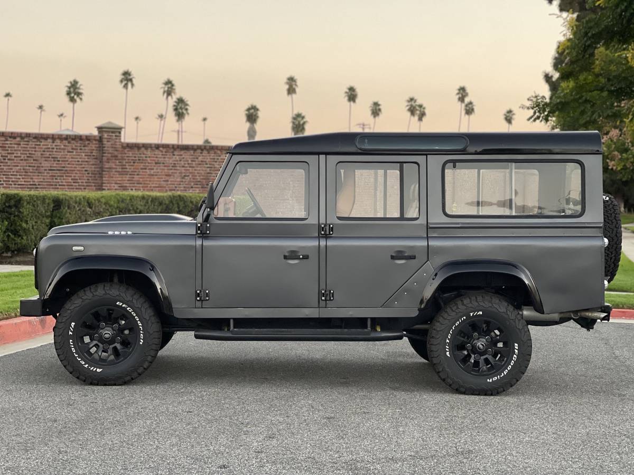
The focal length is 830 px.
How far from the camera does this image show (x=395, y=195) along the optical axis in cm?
726

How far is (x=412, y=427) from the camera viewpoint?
5895 mm

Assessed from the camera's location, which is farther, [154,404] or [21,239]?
[21,239]

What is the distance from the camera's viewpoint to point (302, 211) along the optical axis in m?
7.24

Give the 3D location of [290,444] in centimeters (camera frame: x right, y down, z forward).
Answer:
(-17, 135, 539)

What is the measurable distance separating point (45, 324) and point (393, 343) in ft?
14.0

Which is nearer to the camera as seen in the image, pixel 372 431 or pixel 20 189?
pixel 372 431

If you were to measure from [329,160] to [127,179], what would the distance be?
25.4m

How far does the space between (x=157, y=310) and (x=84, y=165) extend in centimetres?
2470

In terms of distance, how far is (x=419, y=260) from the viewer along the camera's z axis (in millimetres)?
7160

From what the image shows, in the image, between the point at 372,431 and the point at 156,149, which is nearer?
the point at 372,431

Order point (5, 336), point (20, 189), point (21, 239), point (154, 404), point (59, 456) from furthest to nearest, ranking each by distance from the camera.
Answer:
point (20, 189), point (21, 239), point (5, 336), point (154, 404), point (59, 456)

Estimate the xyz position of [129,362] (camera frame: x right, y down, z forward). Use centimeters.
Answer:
(-162, 108, 717)

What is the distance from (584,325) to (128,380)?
13.4ft

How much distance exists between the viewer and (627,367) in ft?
27.1

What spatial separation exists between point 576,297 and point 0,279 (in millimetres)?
10563

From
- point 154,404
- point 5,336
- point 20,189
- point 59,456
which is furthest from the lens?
point 20,189

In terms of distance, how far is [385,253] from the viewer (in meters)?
7.15

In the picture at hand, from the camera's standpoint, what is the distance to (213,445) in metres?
5.35

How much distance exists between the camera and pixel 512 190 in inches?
285

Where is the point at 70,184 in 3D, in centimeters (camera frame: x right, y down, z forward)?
(-913, -194, 3066)

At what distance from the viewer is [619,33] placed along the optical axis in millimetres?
22531

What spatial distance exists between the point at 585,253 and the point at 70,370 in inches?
179
